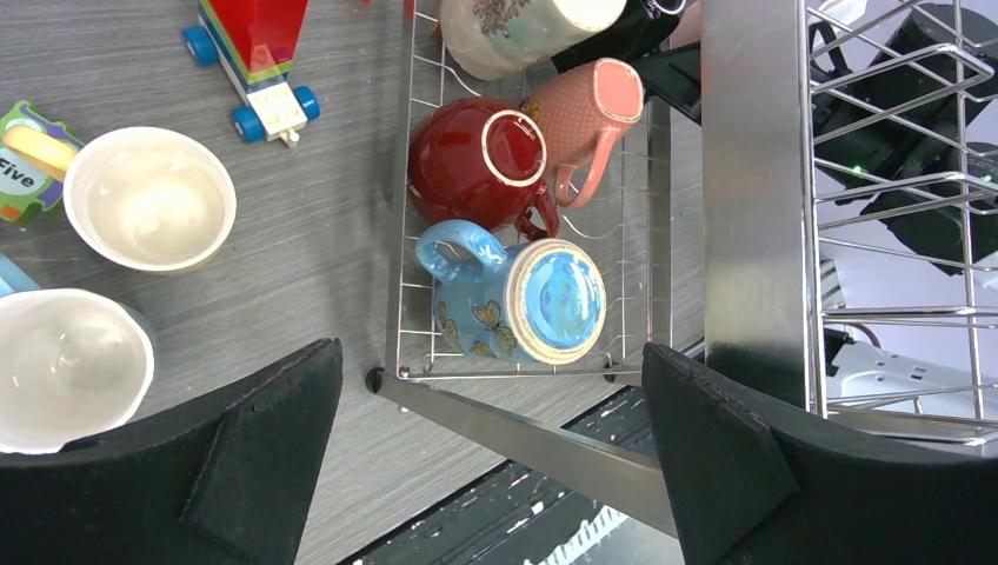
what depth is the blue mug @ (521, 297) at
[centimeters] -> Looks like 32.2 centimeters.
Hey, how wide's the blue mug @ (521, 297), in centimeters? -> I'd estimate 7.9 centimeters.
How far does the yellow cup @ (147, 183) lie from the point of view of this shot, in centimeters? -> Around 34.2 centimeters.
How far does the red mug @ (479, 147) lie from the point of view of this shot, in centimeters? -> The red mug @ (479, 147) sits about 35.4 centimeters away.
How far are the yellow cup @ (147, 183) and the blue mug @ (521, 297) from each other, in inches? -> Straight line: 10.4 inches.
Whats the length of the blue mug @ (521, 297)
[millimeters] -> around 127 millimeters
